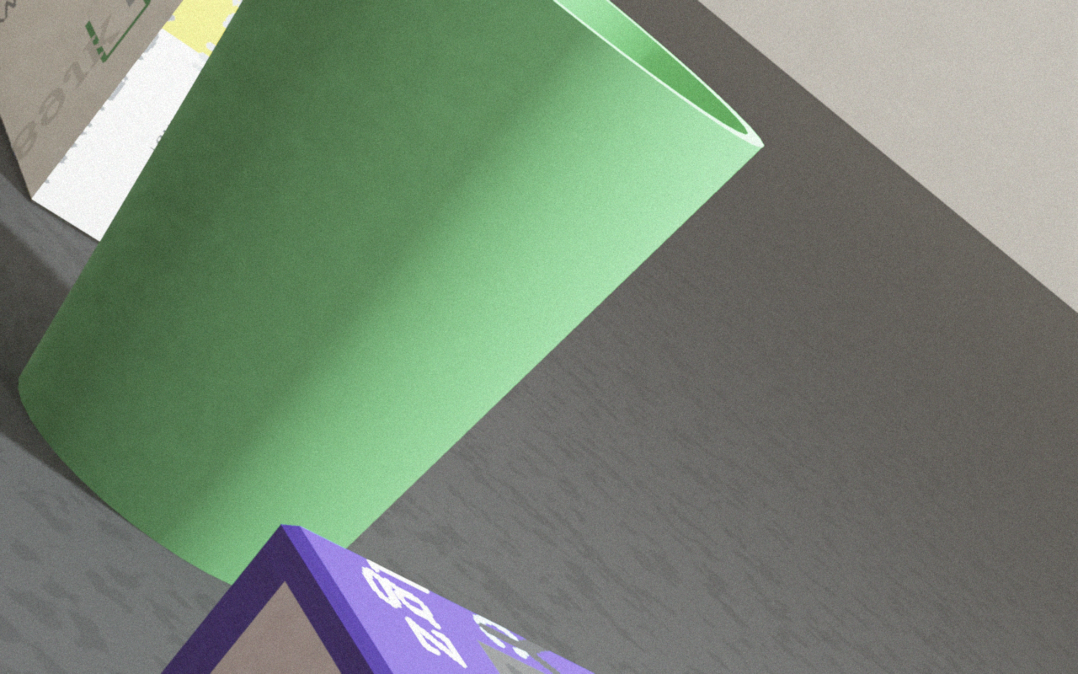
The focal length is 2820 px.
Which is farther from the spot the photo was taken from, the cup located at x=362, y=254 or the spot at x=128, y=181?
the spot at x=128, y=181
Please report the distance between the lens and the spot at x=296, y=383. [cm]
40.9 centimeters
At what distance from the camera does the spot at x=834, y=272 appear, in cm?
152.3 centimeters
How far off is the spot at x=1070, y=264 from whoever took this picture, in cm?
310.0 centimeters
